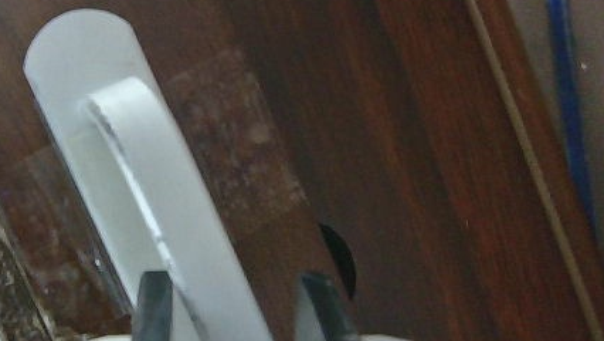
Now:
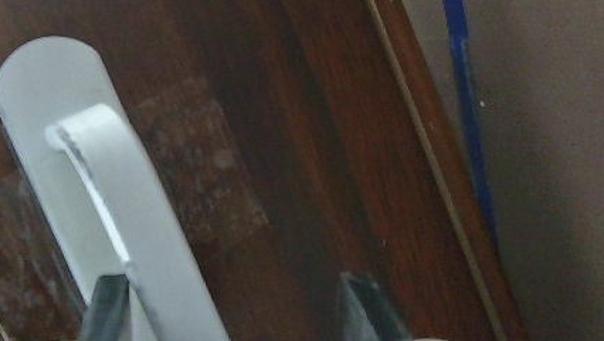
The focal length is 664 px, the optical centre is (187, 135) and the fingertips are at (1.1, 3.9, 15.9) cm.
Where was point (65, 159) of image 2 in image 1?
[97, 134]
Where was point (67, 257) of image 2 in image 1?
[100, 233]
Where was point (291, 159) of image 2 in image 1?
[362, 130]
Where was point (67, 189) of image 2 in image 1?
[99, 164]
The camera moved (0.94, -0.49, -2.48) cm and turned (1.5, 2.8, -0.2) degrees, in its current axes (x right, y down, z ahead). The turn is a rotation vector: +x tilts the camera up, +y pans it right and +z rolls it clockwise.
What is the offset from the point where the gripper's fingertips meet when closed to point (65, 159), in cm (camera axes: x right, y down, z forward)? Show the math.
In image 1: (97, 134)
Lens distortion: small
Corrected for the turn = (97, 134) rotated by (-1.5, -2.8, 0.2) degrees = (64, 151)
Parallax in y = 151 - 159 = -8 px, too small to triangulate
Depth ≈ 18.5 cm
Right of the camera = (x - centre x) · depth / focal length = (65 - 187) · 18.5 / 664 = -3.4 cm
Down from the camera = (y - centre y) · depth / focal length = (159 - 135) · 18.5 / 664 = 0.7 cm
From the fingertips = (right, down, depth) - fingertips = (-3.4, 0.7, 18.5) - (1.1, 3.9, 15.9) = (-4.5, -3.2, 2.6) cm
Is that point where the fingertips would close? no
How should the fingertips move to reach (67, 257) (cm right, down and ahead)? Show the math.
In image 1: (100, 233)
Lens distortion: small
Corrected for the turn = (100, 233) rotated by (-1.5, -2.8, 0.2) degrees = (66, 251)
Parallax in y = 251 - 257 = -6 px, too small to triangulate
Depth ≈ 19.3 cm
Right of the camera = (x - centre x) · depth / focal length = (67 - 187) · 19.3 / 664 = -3.5 cm
Down from the camera = (y - centre y) · depth / focal length = (257 - 135) · 19.3 / 664 = 3.5 cm
From the fingertips = (right, down, depth) - fingertips = (-3.5, 3.5, 19.3) - (1.1, 3.9, 15.9) = (-4.6, -0.4, 3.4) cm
Is that point where the fingertips would close? no
